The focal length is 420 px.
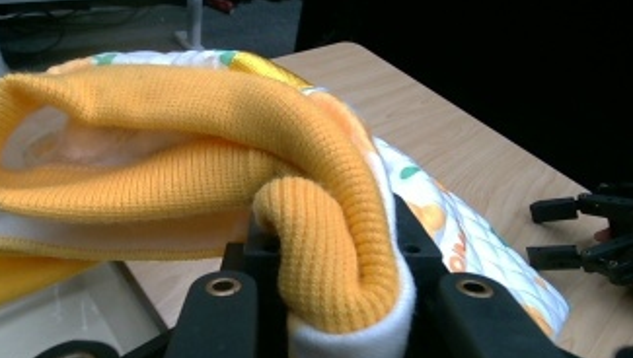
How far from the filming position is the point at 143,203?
92 mm

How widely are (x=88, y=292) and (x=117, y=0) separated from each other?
1965 mm

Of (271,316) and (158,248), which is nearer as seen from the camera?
(271,316)

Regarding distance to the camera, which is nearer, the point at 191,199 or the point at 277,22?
the point at 191,199

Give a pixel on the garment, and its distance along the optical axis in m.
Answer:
(328, 255), 0.071 m

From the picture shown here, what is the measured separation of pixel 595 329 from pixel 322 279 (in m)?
0.401

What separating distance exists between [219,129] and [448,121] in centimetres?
52.3

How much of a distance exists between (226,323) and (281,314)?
19 millimetres

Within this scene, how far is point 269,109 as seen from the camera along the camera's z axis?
8.8cm

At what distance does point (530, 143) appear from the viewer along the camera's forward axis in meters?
0.940

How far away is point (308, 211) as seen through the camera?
3.02 inches

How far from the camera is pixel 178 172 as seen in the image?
9.4 centimetres

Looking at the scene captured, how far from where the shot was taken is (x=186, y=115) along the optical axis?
9.1 centimetres

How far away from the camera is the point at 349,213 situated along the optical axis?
0.259ft

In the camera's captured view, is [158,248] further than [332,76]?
No

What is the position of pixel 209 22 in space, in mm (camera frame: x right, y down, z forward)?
(-528, -768, 2066)

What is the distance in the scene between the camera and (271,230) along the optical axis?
0.084 m

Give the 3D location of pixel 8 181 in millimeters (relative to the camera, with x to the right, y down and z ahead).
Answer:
(-71, 1, 91)
